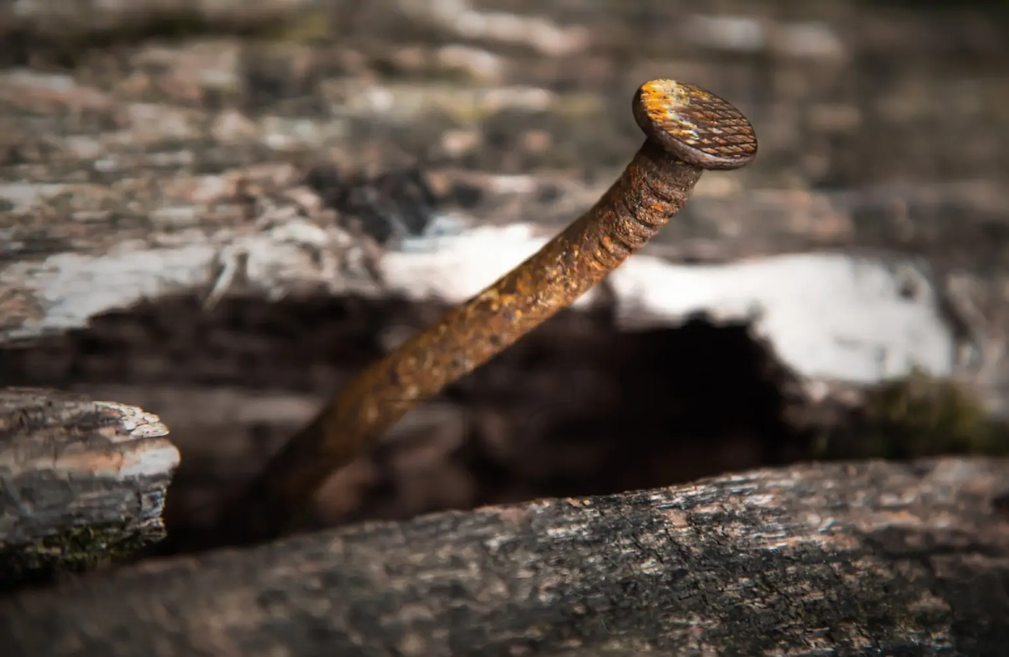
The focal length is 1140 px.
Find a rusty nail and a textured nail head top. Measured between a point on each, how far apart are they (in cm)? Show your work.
Rusty nail: at (508, 301), depth: about 8.2 cm
Textured nail head top: at (694, 124), depth: about 7.4 cm
Offset in the image plane: about 1.7 cm
Depth offset = 8.2 - 7.4 = 0.8 cm
Distance = sqrt(offset in the image plane^2 + depth offset^2) = sqrt(1.7^2 + 0.8^2) = 1.9 cm
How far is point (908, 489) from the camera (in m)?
0.09
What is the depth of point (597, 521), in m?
0.08
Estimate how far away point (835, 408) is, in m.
0.11
